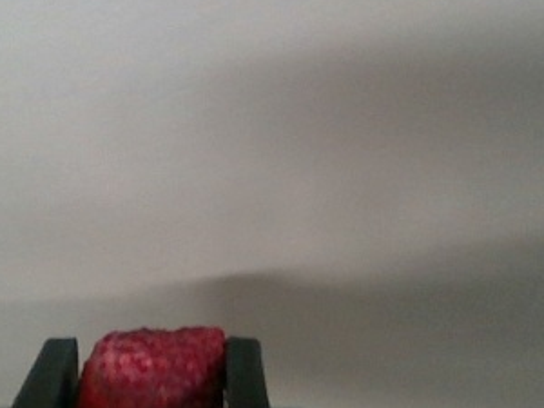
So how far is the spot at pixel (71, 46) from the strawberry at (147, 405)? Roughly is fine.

The distance from the spot at pixel (71, 46) to the strawberry at (147, 405) is 10 centimeters.

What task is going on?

A gripper is holding a red, bumpy object, perhaps to move it somewhere.

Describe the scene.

A red, bumpy object that looks like a strawberry sits between two dark gripper jaws at the bottom left. The rest of the view is a plain, pale grey surface with soft, blurry shadows.

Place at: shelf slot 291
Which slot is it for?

Shelf slot 291

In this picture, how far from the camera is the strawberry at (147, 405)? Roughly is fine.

Judging by eye, the strawberry at (147, 405) is 14 centimeters from the camera.

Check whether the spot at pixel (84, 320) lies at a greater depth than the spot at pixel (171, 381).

yes

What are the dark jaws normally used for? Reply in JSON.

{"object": "gripper jaws", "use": "grasping and holding things"}

